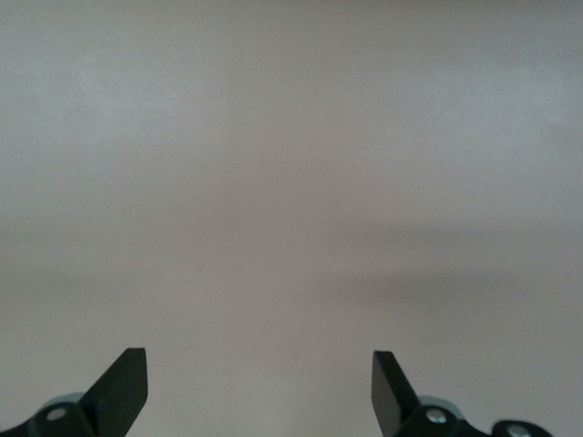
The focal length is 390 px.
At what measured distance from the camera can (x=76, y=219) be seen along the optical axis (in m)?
0.56

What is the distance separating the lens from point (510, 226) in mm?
582

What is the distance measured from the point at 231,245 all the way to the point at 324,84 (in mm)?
266

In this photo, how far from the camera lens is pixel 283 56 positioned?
20.67 inches

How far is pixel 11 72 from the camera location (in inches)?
20.29

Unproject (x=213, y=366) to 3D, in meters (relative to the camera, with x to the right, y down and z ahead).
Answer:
(-0.125, 0.236, 0.607)

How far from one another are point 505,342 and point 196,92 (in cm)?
61.2

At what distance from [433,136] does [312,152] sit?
6.94 inches

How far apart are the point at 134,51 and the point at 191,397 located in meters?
0.53

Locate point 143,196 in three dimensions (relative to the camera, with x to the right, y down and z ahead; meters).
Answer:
(-0.214, -0.032, 0.553)

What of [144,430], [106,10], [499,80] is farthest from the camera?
[144,430]

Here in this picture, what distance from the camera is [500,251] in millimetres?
589

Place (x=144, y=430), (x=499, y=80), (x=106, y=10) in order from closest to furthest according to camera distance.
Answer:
1. (x=106, y=10)
2. (x=499, y=80)
3. (x=144, y=430)

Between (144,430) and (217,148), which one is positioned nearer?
(217,148)

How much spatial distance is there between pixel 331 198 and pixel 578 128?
37.4 centimetres

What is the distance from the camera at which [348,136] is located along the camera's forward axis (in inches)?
21.60

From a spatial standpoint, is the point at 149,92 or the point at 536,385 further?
the point at 536,385

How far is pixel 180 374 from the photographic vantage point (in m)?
0.61

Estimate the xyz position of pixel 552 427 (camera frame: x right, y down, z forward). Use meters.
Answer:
(0.443, 0.355, 0.649)

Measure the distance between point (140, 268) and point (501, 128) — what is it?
568 mm

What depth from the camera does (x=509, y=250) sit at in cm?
58.9

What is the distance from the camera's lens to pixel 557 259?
0.59 meters
